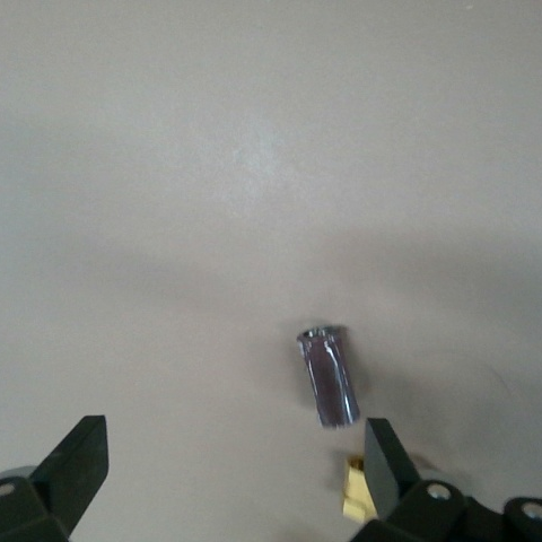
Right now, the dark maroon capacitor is 12 cm from the gripper tips.
